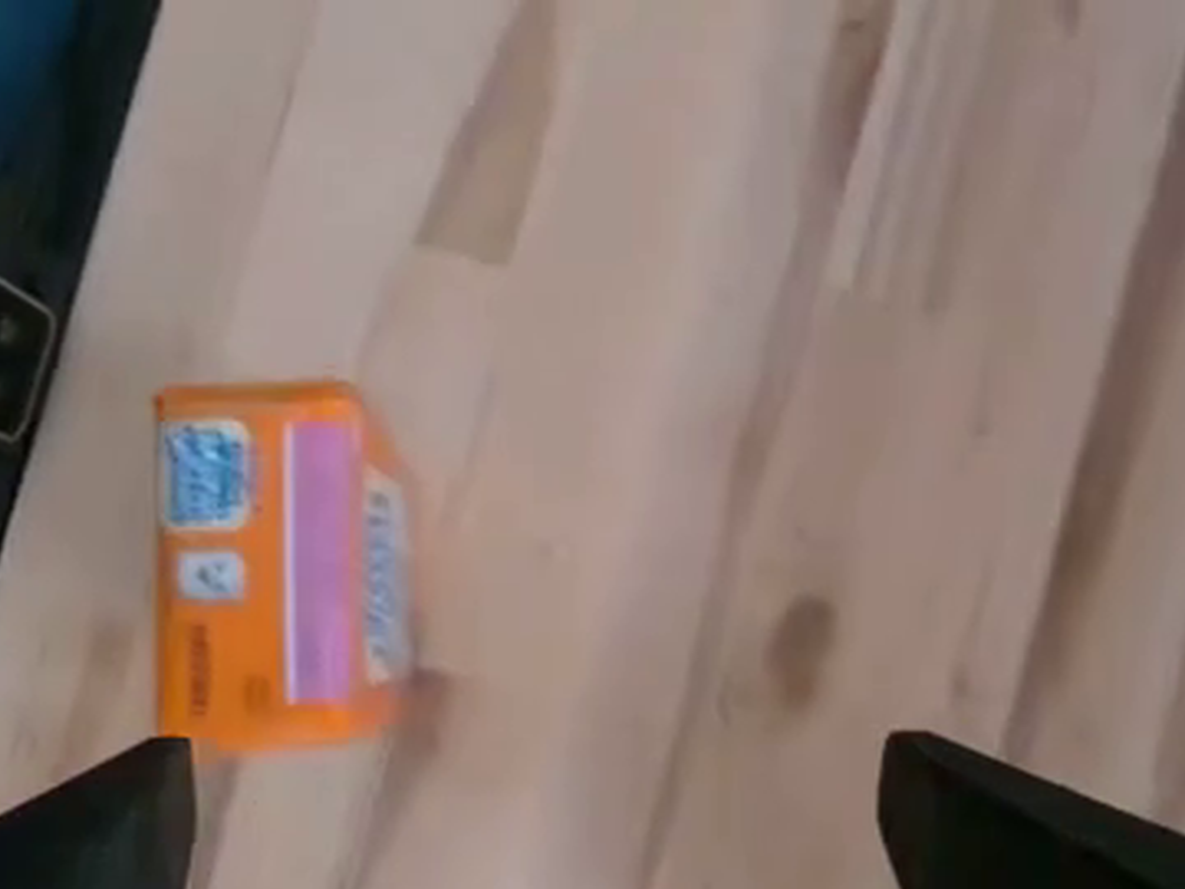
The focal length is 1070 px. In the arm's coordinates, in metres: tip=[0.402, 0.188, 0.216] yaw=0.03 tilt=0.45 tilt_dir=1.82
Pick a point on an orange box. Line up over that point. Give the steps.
Orange box: at (281, 567)
Spot straight below the gripper: (558, 711)
Offset right in the image ~ -0.053 m
Offset up in the image ~ 0.031 m
Image right, in the arm's axes = (cos(yaw), sin(yaw)) = (cos(0.03), sin(0.03)) = (1.000, 0.030)
Image up, in the arm's axes = (-sin(yaw), cos(yaw)) = (-0.030, 1.000)
Move = offset right * image right + offset up * image up = -0.053 * (1.000, 0.030) + 0.031 * (-0.030, 1.000) = (-0.054, 0.029) m
New position = tip + move = (0.402, 0.188) + (-0.054, 0.029) = (0.348, 0.217) m
Length of the move = sqrt((-0.054)**2 + 0.029**2) = 0.061 m
Lined up already (within 0.02 m)? 0.061 >= 0.02, so no
